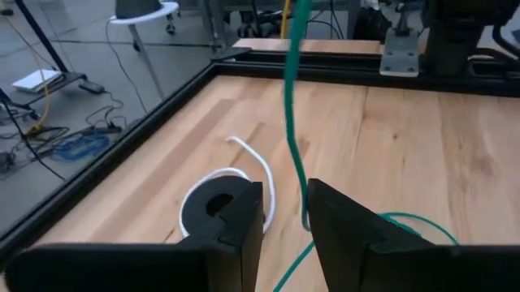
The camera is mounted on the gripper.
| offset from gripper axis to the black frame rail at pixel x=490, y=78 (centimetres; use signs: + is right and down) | (28.3, -2.6) |
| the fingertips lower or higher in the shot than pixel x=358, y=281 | higher |
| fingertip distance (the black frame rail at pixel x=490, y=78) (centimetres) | 37.9 |
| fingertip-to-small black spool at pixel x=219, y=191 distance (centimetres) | 13.4 |
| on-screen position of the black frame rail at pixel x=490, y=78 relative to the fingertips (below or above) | above |
